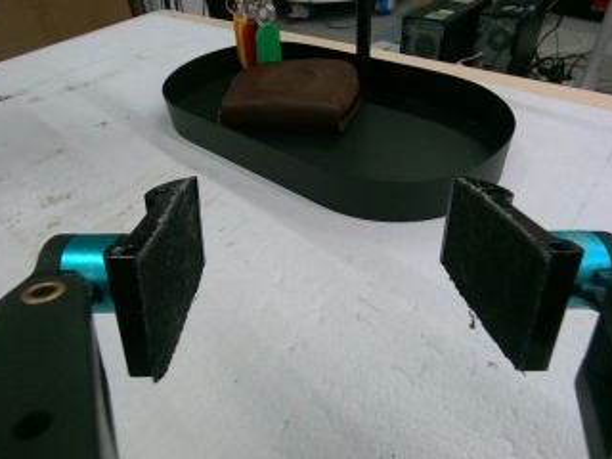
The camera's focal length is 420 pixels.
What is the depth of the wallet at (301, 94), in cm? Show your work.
Physical span ≈ 10.9 cm
Opposite edges: (224, 94), (358, 94)
Span in the image = 358 - 224 = 134 px
Distance from the camera = focal length · physical span / span in the image = 420 · 10.9 / 134 = 34.2 cm
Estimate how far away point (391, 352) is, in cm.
18.2
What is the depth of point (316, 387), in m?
0.174
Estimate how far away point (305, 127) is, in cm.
32.8
